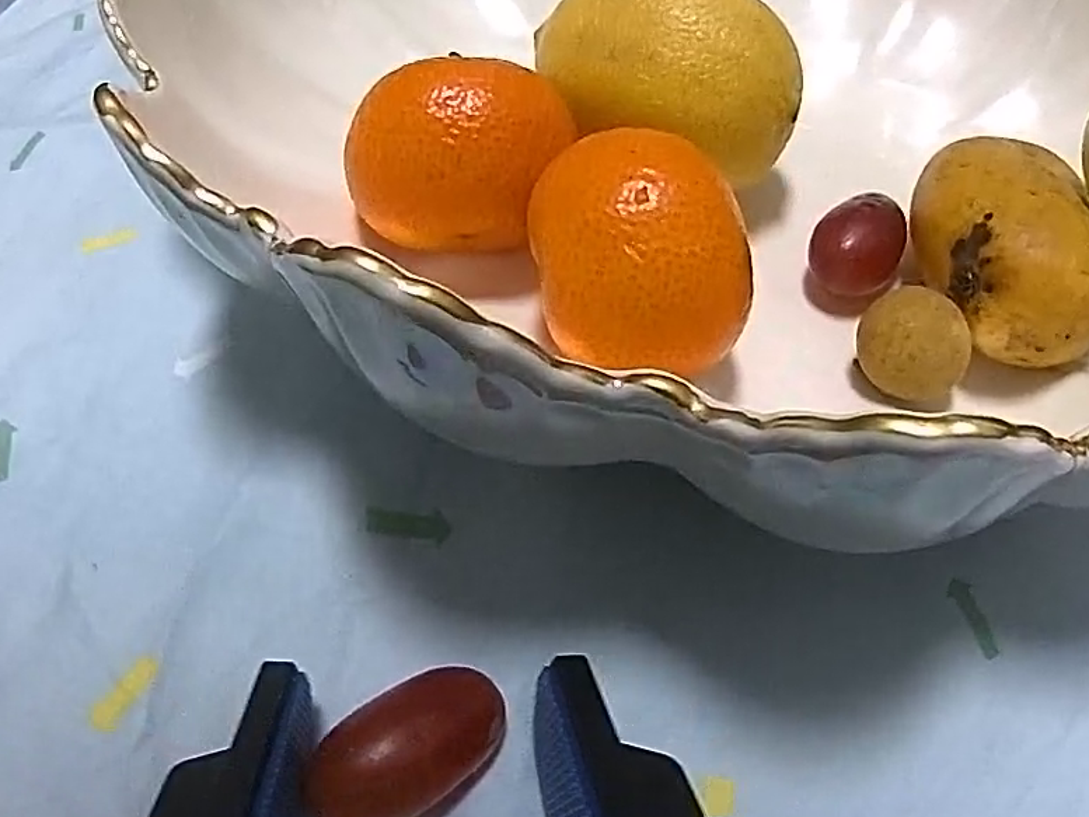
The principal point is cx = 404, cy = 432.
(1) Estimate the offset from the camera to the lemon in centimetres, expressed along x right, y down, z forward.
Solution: (4.9, -7.6, 15.2)
